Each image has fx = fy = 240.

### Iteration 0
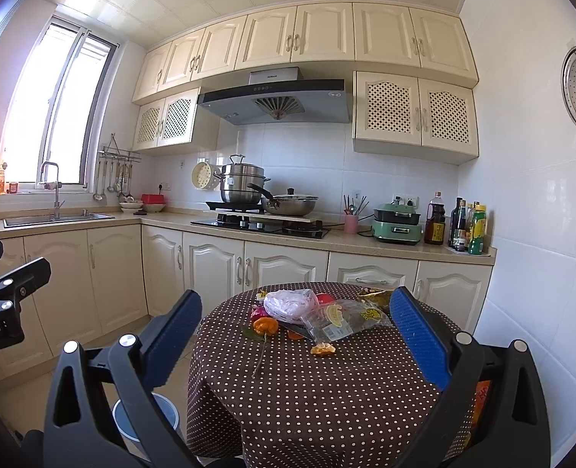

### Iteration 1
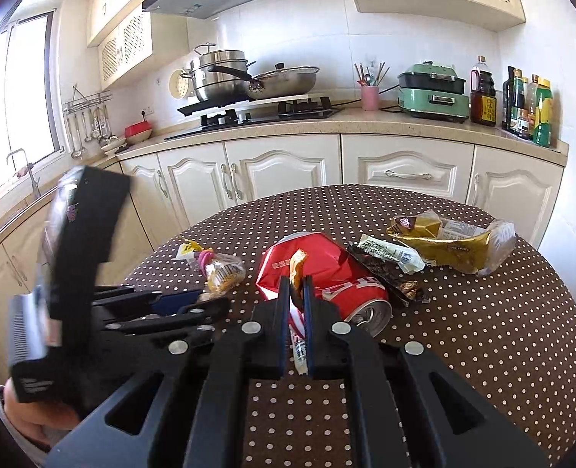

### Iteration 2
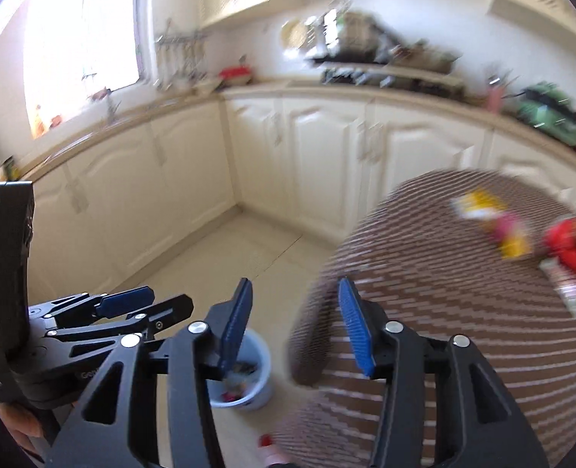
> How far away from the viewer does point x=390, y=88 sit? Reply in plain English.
66.0 cm from the camera.
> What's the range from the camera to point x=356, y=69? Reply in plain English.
Looks like 76.9 cm.
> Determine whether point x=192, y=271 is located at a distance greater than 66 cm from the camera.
yes
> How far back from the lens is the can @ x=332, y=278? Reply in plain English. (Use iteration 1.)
18.6 cm or so.
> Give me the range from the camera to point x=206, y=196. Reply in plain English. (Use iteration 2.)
It's 128.6 cm away.
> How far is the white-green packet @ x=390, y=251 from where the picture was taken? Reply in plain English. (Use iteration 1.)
Depth: 23.2 cm.
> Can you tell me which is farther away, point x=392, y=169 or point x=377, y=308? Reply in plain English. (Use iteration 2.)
Point x=392, y=169, by depth.
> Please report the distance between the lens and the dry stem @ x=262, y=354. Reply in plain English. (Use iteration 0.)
35.4 cm.
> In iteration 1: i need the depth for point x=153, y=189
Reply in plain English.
I'd say 107.0 cm.
